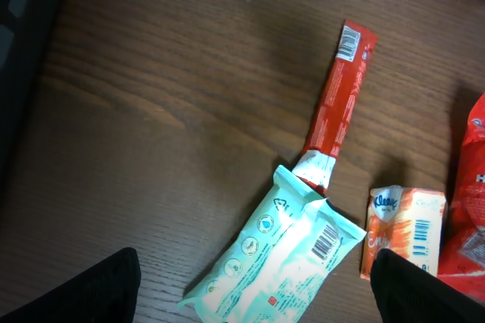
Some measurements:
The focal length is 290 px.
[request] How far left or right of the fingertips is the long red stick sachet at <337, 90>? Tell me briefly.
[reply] 2.7 inches right or so.
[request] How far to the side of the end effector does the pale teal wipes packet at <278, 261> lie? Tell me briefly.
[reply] Roughly 0.7 inches right.
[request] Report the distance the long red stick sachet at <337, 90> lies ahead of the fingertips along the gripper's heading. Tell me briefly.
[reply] 6.7 inches from the fingertips.
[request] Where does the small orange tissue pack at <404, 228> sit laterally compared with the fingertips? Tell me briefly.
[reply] 4.0 inches right.
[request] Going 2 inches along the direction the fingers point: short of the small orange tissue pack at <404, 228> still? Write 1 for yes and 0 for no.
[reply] 1
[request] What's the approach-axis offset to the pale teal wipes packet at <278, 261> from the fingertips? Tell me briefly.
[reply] Still 3.4 inches.
